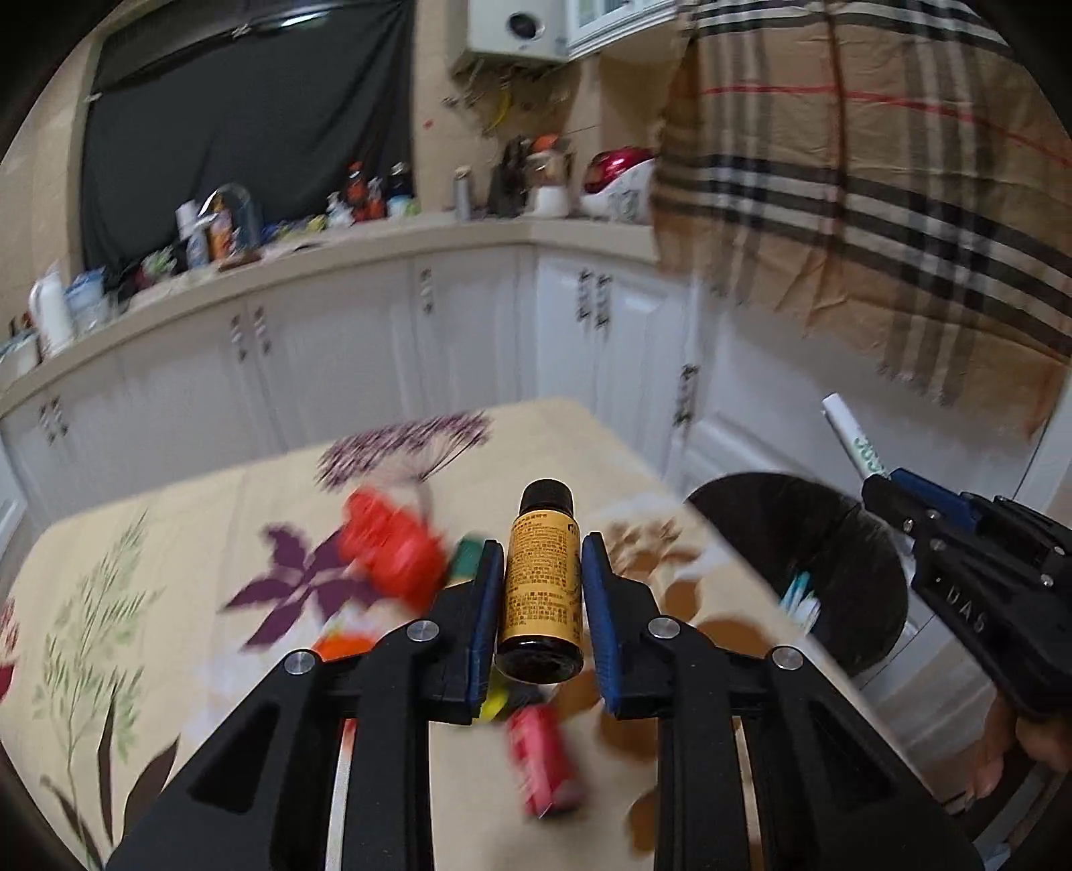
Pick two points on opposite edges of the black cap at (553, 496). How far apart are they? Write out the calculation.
Actual span ≈ 1.8 cm
Endpoints: (522, 495), (572, 498)
Span in pixels = √((572 − 522)² + (498 − 495)²) = 50 px
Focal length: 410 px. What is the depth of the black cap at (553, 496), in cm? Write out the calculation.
Depth = focal length × actual span / span in pixels = 410 × 1.8 / 50 = 14.8 cm
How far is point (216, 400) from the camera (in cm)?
84.3
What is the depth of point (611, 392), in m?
0.95
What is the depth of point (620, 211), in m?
0.88
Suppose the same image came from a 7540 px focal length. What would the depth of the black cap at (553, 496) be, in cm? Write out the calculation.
Depth = focal length × actual span / span in pixels = 7540 × 1.8 / 50 = 271.4 cm
